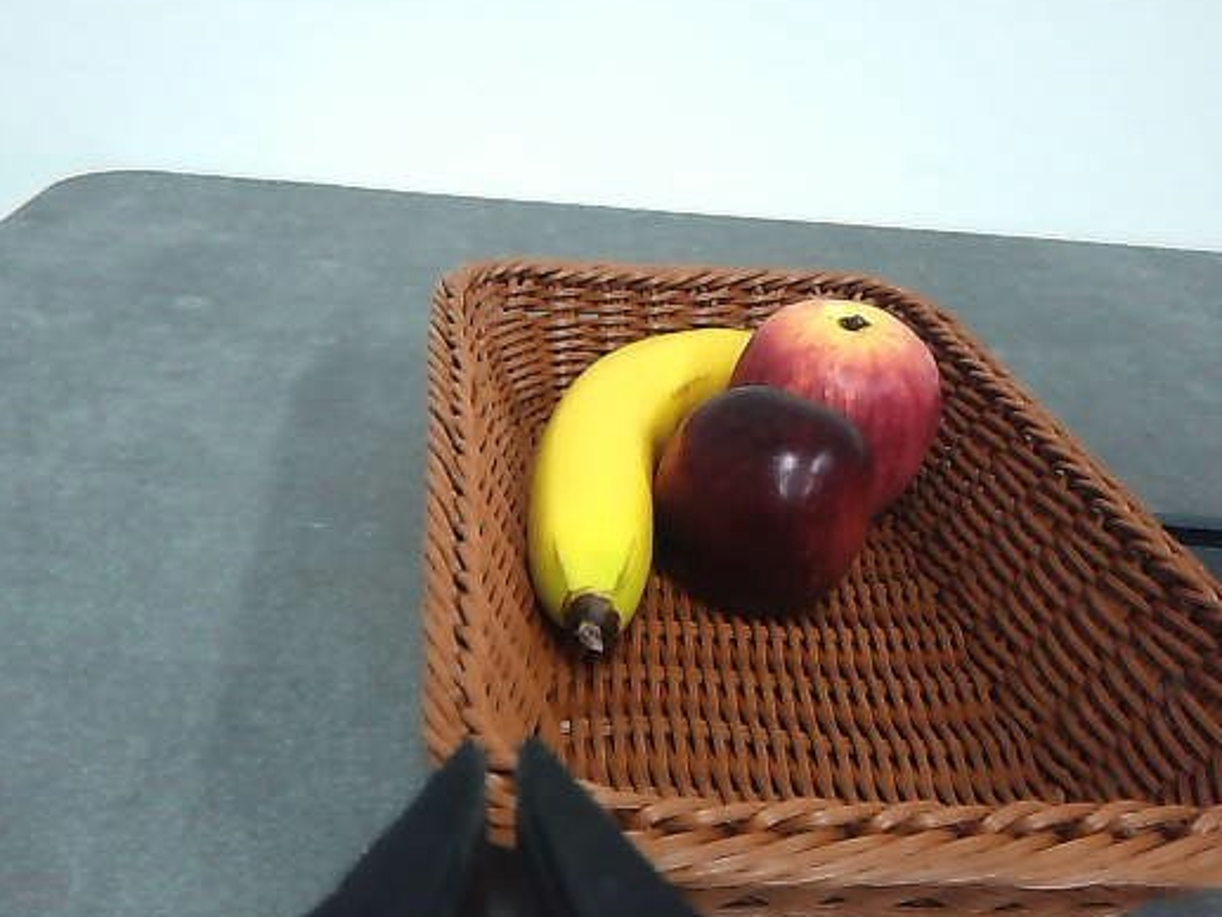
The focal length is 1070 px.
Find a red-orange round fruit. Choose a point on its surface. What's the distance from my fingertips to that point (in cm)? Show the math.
Where the fingertips would meet: pixel (511, 772), depth: about 12.3 cm
Red-orange round fruit: pixel (845, 365), depth: about 33.8 cm
Ahead = object depth - fingertip depth = 33.8 - 12.3 = 21.5 cm
Right of the fingertips: about 10.7 cm
Down from the fingertips: about -7.7 cm
Straight-line distance = sqrt(ahead^2 + right^2 + down^2) = sqrt(21.5^2 + 10.7^2 + (-7.7)^2) = 25.2 cm
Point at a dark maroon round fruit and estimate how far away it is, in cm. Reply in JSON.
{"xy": [764, 492], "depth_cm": 30.1}
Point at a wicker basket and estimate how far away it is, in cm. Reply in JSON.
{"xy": [863, 821], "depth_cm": 19.5}
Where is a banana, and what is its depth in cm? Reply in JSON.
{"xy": [608, 478], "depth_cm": 31.7}
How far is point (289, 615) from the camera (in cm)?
33.2
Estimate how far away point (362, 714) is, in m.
0.297
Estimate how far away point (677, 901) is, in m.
0.086
